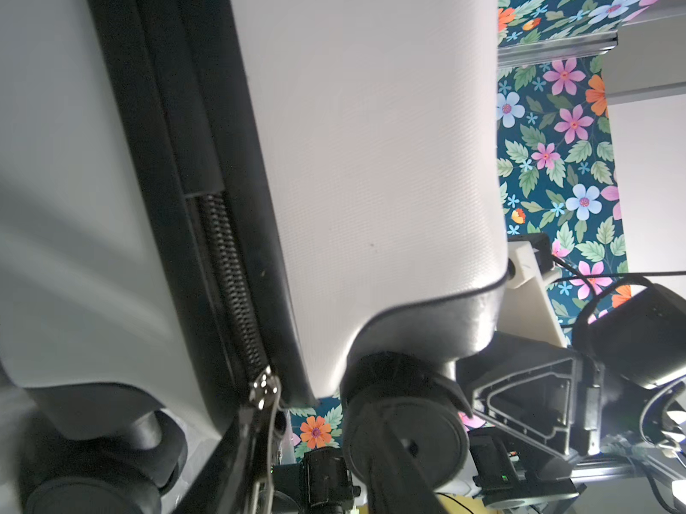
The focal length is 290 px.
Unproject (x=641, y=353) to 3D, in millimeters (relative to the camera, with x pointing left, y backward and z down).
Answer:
(-209, -224, 64)

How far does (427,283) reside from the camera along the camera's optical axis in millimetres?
92

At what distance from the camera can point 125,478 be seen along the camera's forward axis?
119 mm

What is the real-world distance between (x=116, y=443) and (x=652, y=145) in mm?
1238

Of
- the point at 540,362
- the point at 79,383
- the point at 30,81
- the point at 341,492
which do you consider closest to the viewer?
the point at 30,81

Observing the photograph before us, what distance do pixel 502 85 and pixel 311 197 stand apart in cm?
94.6

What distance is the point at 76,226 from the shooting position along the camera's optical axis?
2.98 inches

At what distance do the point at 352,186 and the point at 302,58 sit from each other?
1.27 inches

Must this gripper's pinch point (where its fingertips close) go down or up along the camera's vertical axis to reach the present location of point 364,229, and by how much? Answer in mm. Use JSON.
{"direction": "up", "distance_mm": 59}

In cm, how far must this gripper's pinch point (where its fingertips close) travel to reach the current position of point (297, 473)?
48.6

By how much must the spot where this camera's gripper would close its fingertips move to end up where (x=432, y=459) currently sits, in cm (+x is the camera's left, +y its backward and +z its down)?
(-4.6, -3.0, 2.8)

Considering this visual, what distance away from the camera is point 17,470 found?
116 millimetres

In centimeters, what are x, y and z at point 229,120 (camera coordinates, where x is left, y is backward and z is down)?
(2.9, -7.0, -3.2)

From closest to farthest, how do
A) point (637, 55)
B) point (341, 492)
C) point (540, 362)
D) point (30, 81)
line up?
point (30, 81)
point (540, 362)
point (341, 492)
point (637, 55)

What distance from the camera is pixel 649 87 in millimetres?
823

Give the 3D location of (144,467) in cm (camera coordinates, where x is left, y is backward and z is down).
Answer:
(9.4, -12.7, 9.3)

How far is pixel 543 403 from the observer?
0.690ft

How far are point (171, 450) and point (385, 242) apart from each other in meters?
0.154

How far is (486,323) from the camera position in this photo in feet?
0.344

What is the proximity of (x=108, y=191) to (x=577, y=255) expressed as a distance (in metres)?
1.026

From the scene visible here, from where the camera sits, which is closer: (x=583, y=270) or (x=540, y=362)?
(x=540, y=362)

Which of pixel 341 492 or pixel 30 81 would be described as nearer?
pixel 30 81

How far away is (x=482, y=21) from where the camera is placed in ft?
0.255

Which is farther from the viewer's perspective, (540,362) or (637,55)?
(637,55)

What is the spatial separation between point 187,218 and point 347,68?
0.056 meters

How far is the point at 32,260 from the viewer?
7.7 centimetres

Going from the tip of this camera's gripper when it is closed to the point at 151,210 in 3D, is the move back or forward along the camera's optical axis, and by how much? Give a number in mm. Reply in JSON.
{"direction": "back", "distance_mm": 18}
